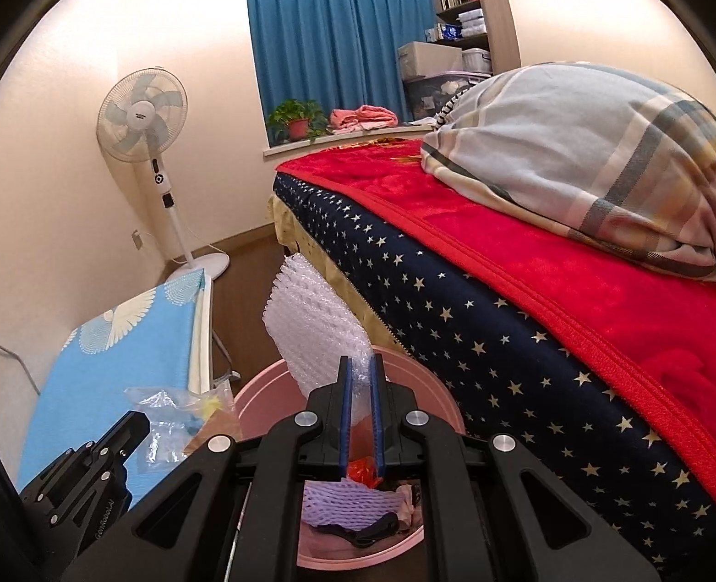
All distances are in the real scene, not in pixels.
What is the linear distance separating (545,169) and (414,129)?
67.12 inches

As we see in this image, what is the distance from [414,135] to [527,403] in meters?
1.86

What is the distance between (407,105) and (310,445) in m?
2.66

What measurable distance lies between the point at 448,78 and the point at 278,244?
5.696 feet

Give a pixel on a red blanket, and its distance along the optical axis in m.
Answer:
(543,271), 0.178 m

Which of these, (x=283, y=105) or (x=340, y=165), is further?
(x=283, y=105)

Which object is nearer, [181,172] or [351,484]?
[351,484]

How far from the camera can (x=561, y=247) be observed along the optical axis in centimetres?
19.3

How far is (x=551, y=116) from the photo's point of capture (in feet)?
0.63

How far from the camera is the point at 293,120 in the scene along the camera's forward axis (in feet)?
4.89

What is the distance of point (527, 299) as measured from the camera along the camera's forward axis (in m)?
0.16

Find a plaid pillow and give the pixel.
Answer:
(589, 156)

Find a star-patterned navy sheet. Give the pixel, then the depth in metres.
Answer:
[498,354], 0.168 metres

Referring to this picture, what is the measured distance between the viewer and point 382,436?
0.231ft

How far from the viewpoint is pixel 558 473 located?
0.400 ft

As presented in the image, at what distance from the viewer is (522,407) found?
5.95 inches

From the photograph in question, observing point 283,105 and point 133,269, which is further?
point 283,105

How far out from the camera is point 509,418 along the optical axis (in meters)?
0.17

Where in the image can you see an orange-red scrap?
[360, 468]

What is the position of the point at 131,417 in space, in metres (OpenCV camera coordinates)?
(-0.150, 0.083, 0.127)

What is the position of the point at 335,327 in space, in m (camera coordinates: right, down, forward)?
(-0.011, 0.018, 0.137)

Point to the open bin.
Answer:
(412, 378)

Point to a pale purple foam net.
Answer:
[347, 505]
